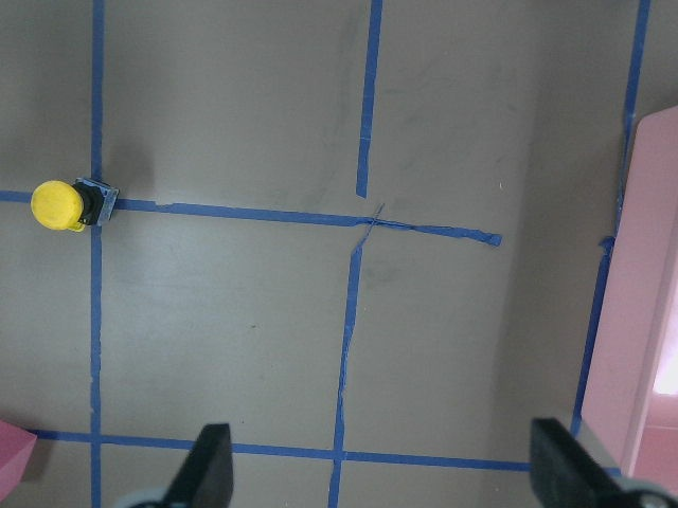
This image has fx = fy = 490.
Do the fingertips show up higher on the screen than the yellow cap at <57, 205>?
No

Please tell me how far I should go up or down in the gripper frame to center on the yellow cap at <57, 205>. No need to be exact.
7 cm up

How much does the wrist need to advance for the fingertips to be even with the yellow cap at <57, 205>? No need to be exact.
Roughly 22 cm

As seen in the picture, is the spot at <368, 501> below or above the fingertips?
Below

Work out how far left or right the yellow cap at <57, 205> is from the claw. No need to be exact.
23 cm left

